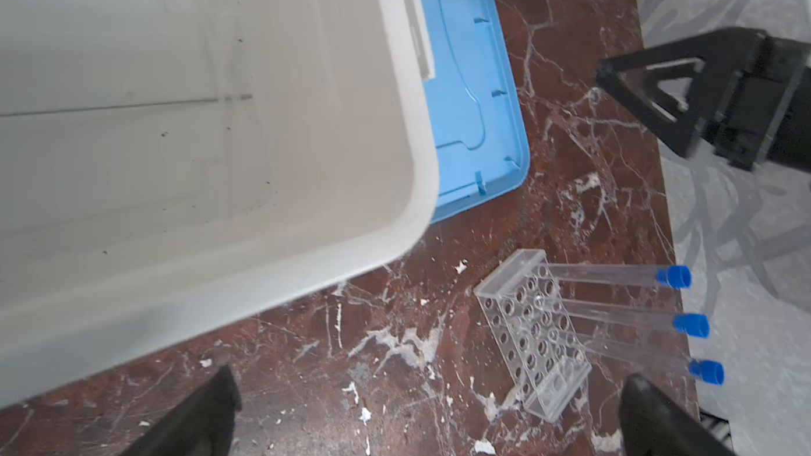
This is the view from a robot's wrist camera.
Input: If the blue lid near (472, 94) were nudged slightly to the right from the camera's view, would the blue lid near (472, 94) and the thin metal rod near (239, 96) end up further apart or closer together? Return JSON.
Output: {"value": "further apart"}
Input: For an observer opposite the camera and looking at it, does the thin metal rod near (239, 96) appear to the right of the blue lid near (472, 94)? Return JSON.
Output: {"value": "yes"}
